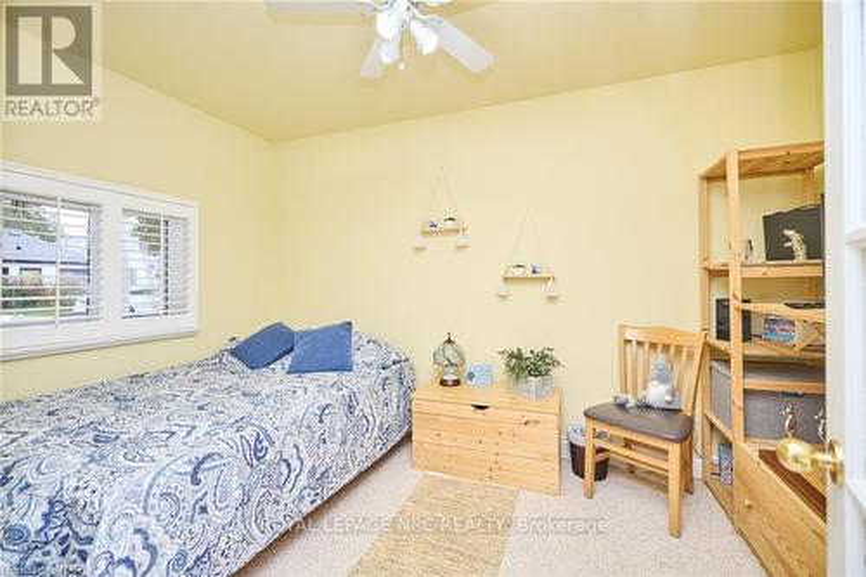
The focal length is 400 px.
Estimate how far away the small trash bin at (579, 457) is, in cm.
240.8
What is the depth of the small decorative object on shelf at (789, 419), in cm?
173.3
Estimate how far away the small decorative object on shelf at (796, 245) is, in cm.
183.4
